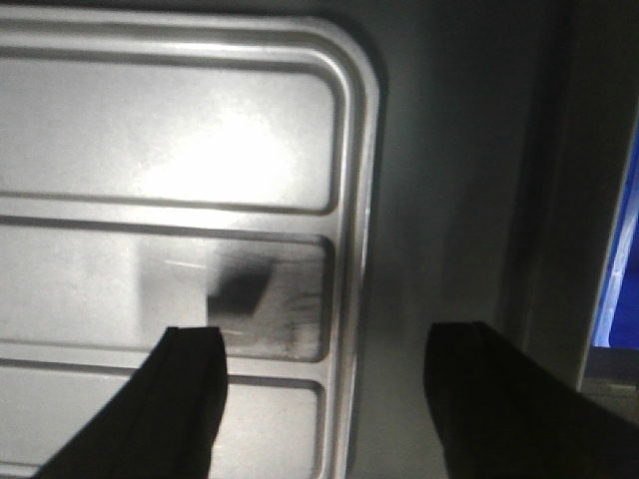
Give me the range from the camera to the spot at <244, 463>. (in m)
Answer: Approximately 0.158 metres.
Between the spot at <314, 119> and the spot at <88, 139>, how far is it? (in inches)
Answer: Somewhere around 2.4 inches.
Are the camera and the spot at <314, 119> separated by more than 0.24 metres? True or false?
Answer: false
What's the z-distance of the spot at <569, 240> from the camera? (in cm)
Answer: About 12.7 centimetres.
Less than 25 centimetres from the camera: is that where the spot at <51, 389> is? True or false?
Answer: true
